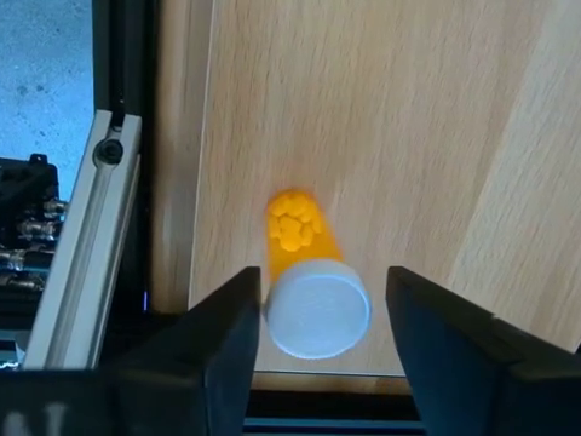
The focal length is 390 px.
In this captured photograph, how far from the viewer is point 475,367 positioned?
0.069m

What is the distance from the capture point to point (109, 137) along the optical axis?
6.53 inches

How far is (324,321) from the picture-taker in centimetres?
9.9

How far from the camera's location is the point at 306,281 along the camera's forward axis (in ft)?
0.318

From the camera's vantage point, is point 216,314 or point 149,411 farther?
point 216,314

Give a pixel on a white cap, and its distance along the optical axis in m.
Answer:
(318, 310), 0.099 m

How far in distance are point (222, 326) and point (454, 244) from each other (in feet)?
0.406

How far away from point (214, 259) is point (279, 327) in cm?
6.2

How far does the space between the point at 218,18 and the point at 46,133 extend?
956mm

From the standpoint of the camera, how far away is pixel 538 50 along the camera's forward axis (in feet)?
0.434

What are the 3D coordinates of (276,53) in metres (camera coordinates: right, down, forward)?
(-0.004, -0.052, 0.124)

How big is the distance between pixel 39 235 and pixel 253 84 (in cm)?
24.1

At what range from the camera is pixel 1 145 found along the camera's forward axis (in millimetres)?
899

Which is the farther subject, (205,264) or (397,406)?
(397,406)

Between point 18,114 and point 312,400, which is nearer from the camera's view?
point 312,400

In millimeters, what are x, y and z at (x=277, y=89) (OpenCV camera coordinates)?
(-4, -43, 129)

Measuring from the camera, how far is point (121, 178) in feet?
0.524

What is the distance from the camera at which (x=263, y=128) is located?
134mm
